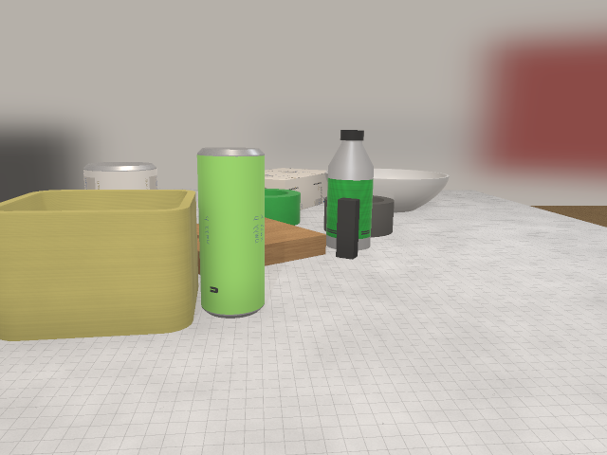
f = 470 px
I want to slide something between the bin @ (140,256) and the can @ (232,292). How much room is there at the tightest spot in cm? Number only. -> 0.5
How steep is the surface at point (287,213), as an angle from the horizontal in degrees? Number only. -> 90
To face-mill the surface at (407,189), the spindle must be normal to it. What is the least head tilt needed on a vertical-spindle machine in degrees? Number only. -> 63
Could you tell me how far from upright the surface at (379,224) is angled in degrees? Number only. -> 0
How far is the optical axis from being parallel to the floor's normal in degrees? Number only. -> 78
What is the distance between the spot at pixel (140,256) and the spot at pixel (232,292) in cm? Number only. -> 7.6
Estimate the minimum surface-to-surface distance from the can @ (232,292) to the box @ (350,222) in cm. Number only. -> 16.9
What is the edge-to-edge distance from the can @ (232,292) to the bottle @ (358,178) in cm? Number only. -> 20.4
